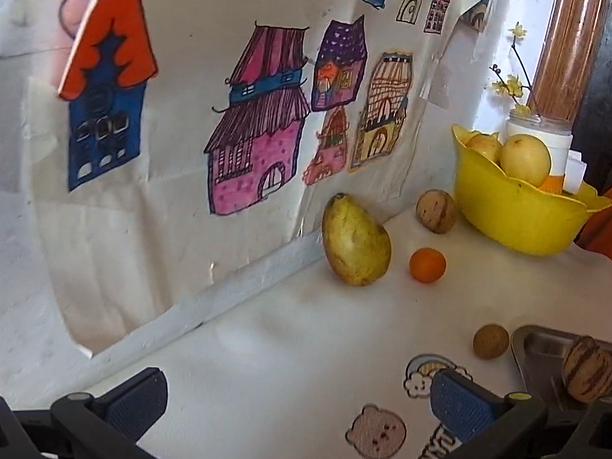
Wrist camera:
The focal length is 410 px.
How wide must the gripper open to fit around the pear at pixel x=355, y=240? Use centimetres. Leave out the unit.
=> 6.5
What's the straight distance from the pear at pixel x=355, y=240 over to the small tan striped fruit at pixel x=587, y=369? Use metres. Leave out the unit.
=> 0.206
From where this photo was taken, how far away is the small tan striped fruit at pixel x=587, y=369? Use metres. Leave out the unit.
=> 0.245
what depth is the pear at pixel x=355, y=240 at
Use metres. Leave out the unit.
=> 0.309
